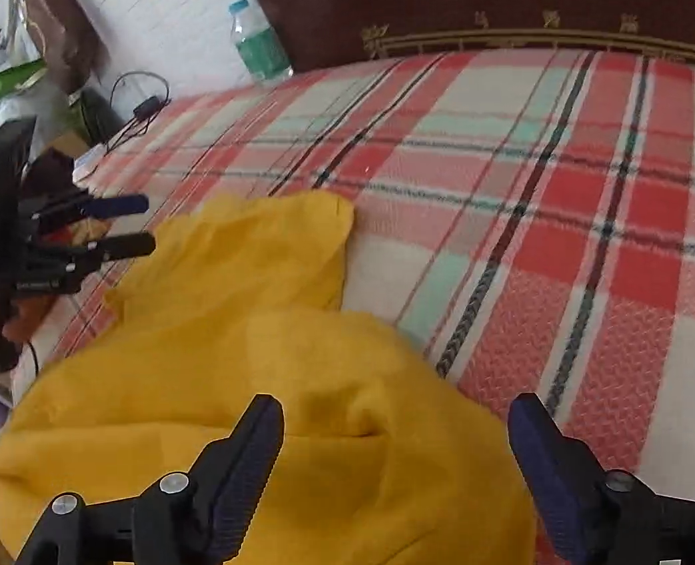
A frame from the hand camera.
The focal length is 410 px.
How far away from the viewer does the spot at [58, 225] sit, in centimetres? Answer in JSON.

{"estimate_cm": 25.6}

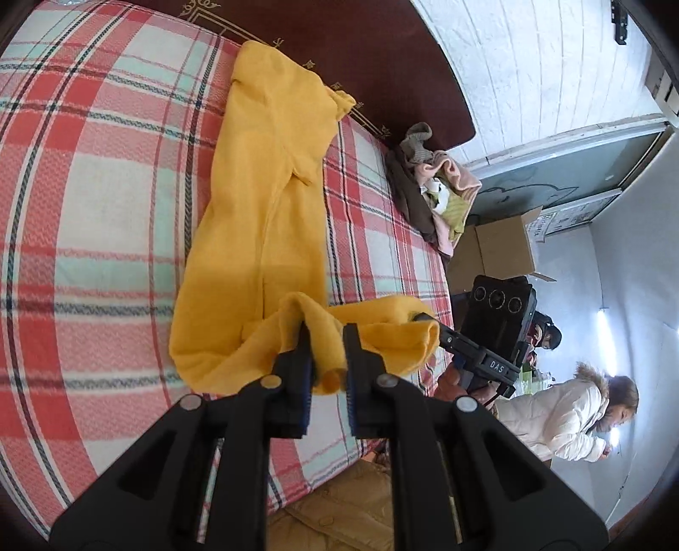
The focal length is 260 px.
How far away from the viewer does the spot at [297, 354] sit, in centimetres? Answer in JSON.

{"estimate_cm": 9.9}

